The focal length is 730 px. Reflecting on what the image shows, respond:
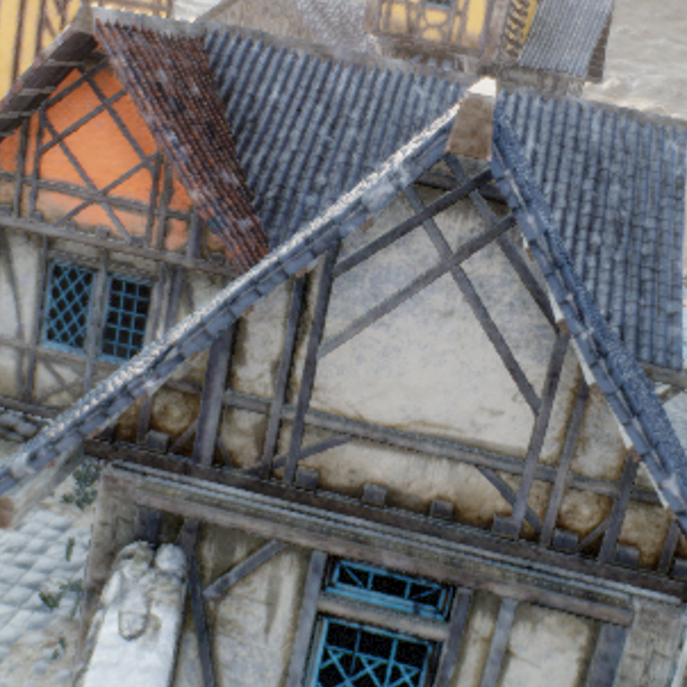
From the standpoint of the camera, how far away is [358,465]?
5.35 m

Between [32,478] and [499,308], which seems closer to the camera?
[499,308]

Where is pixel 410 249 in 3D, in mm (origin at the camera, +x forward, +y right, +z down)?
(4715, 448, -632)

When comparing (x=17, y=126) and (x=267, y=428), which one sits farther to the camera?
(x=17, y=126)

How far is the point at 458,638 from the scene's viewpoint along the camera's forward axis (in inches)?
211

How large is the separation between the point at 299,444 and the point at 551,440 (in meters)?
1.72

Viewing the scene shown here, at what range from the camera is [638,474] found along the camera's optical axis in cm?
496

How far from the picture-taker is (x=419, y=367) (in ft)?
16.4

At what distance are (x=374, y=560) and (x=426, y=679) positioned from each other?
3.22 ft

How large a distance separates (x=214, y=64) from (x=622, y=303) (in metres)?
6.95

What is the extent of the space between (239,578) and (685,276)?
27.0m

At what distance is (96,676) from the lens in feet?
15.2

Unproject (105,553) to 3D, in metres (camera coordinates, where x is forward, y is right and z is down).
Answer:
(5.74, -1.61, 1.38)

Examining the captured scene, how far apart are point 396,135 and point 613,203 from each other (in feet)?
10.8

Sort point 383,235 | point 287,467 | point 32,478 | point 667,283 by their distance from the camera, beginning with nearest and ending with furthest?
point 383,235 < point 32,478 < point 287,467 < point 667,283

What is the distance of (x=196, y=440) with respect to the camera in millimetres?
5486

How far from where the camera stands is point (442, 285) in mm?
4760

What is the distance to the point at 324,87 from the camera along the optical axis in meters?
10.7

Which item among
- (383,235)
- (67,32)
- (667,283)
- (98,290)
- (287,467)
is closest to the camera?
(383,235)

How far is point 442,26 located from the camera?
19234 mm

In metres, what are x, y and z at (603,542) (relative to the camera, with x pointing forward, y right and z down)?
(5.17, 1.80, 1.31)

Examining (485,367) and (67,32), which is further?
(67,32)

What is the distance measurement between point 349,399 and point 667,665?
2.75 meters
